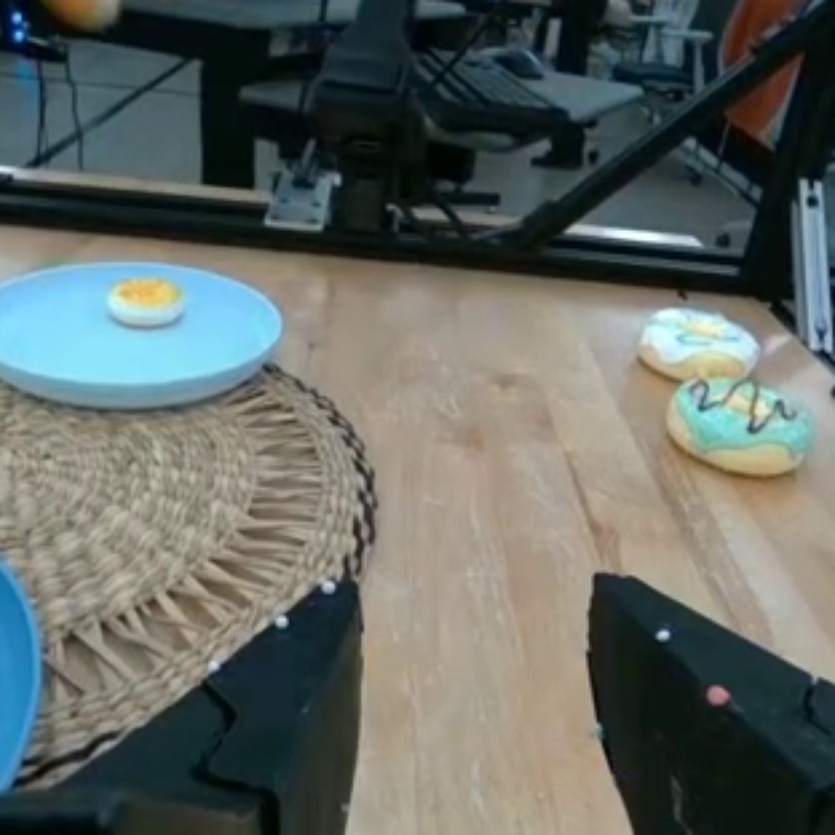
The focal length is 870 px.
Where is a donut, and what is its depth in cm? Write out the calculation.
Location: (734, 424)
Edge pixels: (673, 404), (808, 449)
Size in pixels = √((808 − 673)² + (449 − 404)²) = 142 px
Actual size ≈ 7.7 cm
Distance = focal length × actual size / size in pixels = 870 × 7.7 / 142 = 47.2 cm
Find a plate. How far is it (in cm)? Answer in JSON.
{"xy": [78, 359], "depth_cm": 51.2}
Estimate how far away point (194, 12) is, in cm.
103.2
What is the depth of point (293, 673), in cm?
7.7
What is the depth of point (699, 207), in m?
3.410
